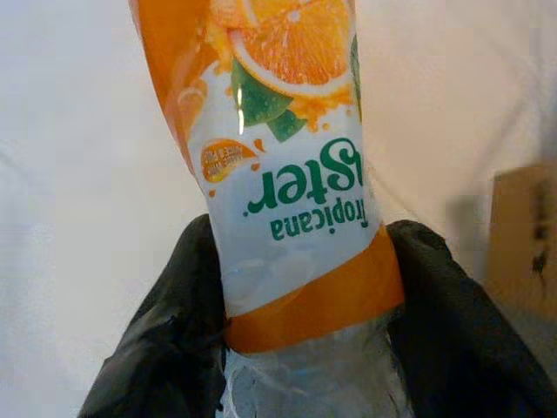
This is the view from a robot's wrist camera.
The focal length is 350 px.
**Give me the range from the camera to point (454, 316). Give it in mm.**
61 millimeters

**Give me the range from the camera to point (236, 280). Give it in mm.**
67 millimeters

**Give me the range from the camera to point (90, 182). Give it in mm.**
139 millimeters

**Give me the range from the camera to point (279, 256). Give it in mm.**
65 millimeters

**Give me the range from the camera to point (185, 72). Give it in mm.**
68 millimeters

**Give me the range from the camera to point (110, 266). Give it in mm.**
131 millimeters

